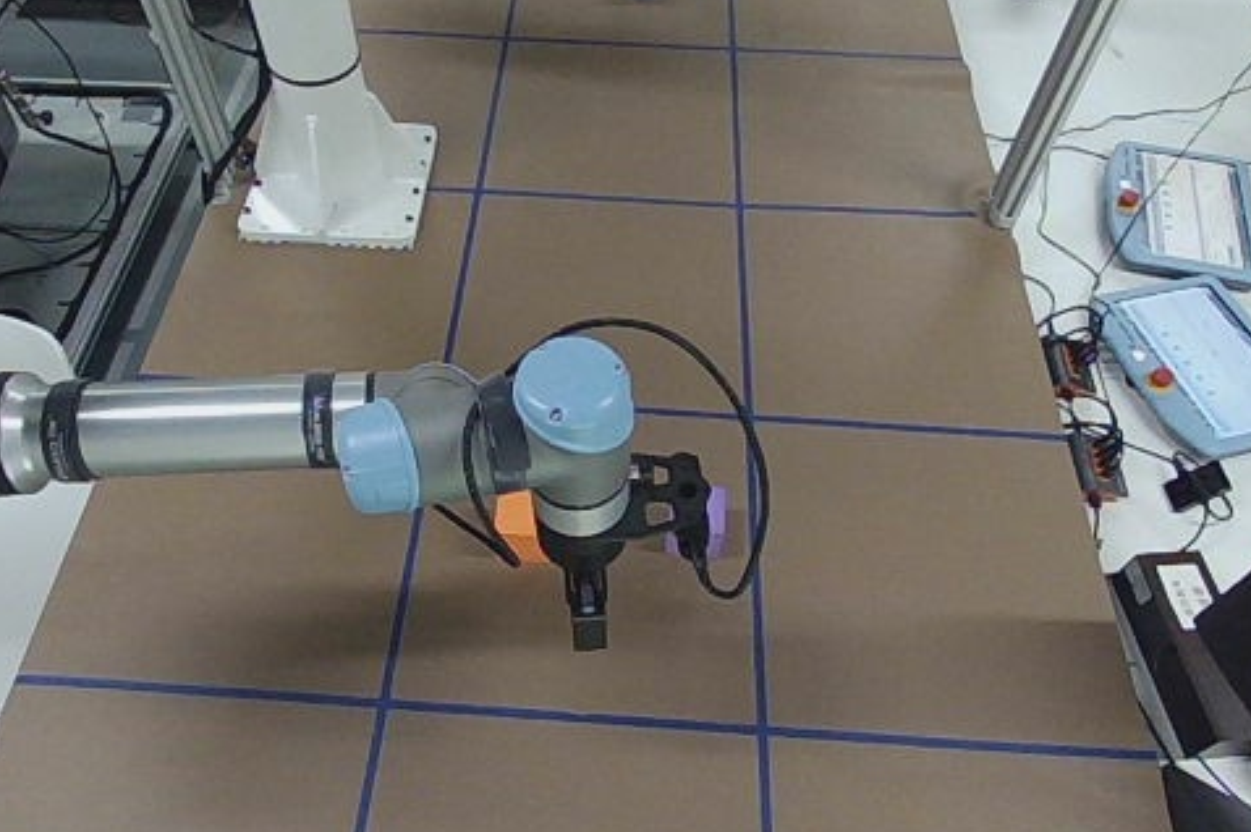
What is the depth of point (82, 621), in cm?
106.7
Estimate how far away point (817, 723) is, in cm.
100.8
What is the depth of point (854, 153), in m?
1.528
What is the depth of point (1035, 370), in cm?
128.0
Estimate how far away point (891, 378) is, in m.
1.273
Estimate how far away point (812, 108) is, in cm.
159.9
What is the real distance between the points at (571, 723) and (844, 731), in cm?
28.3
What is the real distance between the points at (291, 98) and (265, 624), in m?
0.698
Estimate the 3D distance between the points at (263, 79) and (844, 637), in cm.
104.3
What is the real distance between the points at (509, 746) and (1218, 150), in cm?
160.0
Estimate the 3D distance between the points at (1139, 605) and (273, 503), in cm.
104.4
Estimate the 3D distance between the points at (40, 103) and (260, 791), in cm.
251.7
